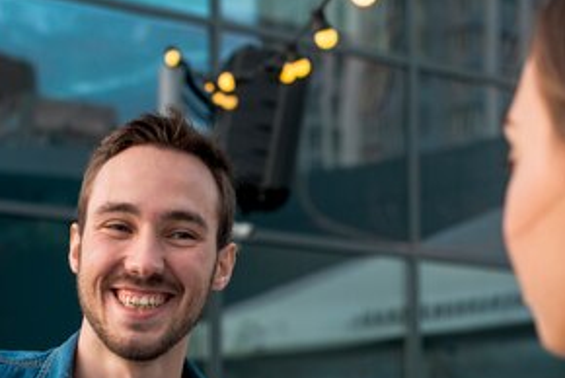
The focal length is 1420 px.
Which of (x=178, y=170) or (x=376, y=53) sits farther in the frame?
(x=376, y=53)

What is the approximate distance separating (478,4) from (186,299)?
766 cm

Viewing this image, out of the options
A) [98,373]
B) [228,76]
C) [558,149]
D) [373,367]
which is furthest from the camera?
[373,367]

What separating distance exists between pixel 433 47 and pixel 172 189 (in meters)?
7.13

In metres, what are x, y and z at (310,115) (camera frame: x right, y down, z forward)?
(0.18, -0.48, 9.34)

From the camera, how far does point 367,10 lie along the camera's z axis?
9.78m

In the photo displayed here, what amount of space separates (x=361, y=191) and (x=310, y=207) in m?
0.44

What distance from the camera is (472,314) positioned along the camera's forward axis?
394 inches

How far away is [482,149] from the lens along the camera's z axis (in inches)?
401

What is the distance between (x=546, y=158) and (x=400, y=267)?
853cm

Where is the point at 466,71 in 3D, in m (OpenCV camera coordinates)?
(1.30, -0.83, 10.24)

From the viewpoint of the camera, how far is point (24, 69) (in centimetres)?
828

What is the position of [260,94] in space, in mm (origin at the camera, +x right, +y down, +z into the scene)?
(-126, -526, 7954)

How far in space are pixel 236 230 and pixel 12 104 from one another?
1.52 meters

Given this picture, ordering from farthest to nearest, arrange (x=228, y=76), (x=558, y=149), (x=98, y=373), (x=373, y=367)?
(x=373, y=367) > (x=228, y=76) > (x=98, y=373) > (x=558, y=149)

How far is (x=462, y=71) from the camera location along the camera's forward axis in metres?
10.2

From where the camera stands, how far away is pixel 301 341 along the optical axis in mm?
9090

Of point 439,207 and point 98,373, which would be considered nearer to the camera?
point 98,373

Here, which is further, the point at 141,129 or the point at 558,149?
the point at 141,129

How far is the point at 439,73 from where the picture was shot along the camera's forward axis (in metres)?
10.1

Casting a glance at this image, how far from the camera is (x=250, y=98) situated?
795 cm

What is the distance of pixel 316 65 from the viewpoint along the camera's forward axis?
9371 millimetres

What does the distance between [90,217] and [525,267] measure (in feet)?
6.79
